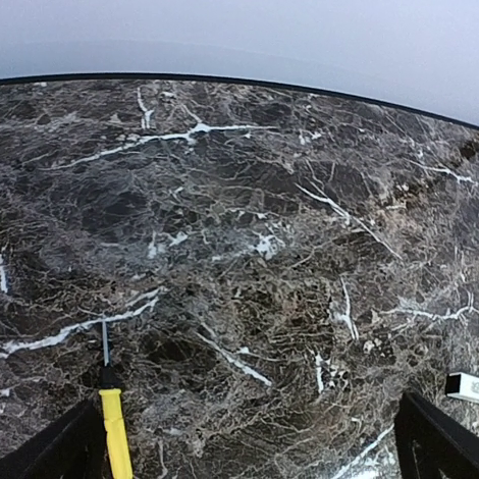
<question>need to line the fingers up with the screwdriver, which way, left or right?
A) right
B) left</question>
<answer>B</answer>
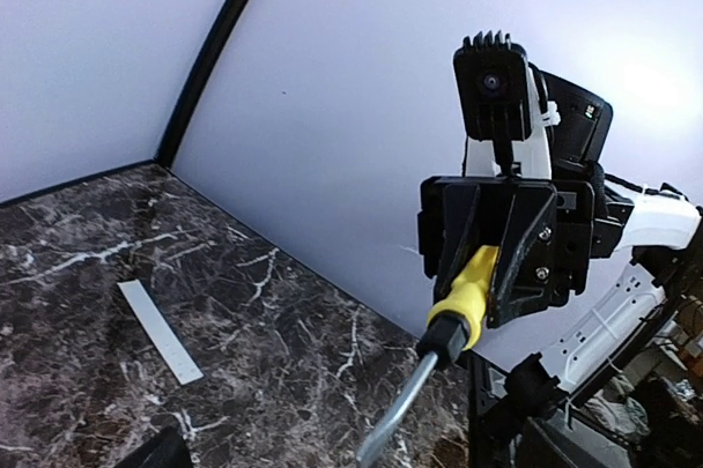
<question>need to line the fingers up with the screwdriver, which way, left or right?
A) left
B) right</question>
<answer>B</answer>
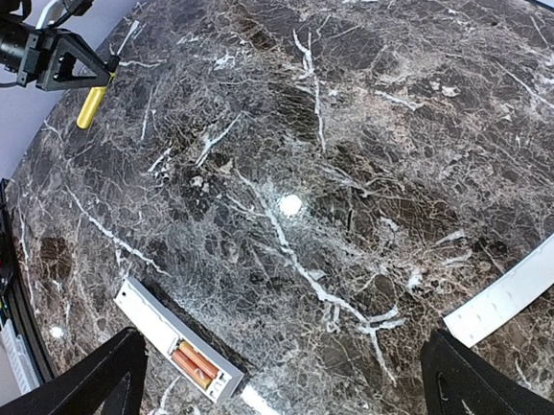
<question>need to line the fingers up with the screwdriver, which way, left or right?
A) left
B) right</question>
<answer>A</answer>
